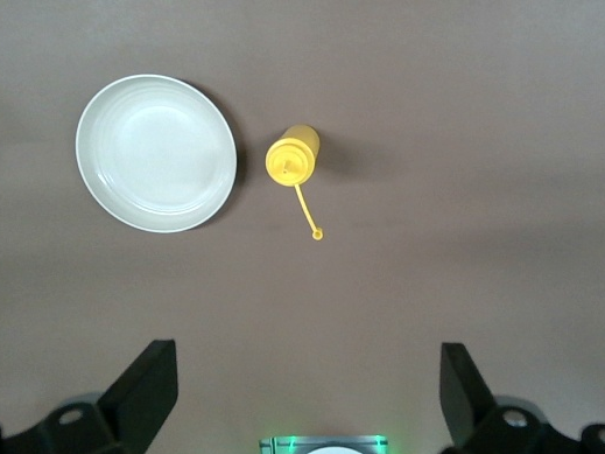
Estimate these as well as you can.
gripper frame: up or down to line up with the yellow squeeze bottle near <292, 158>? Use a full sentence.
In the gripper's own frame, the vertical direction toward the yellow squeeze bottle near <292, 158> is up.
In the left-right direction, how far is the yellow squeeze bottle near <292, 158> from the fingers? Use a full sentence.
The horizontal offset in the image from the tool tip to the yellow squeeze bottle near <292, 158> is 3.4 centimeters left.
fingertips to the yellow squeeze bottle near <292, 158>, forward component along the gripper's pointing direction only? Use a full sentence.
For the fingertips to be even with the yellow squeeze bottle near <292, 158>, the arm must advance 27.1 centimeters.
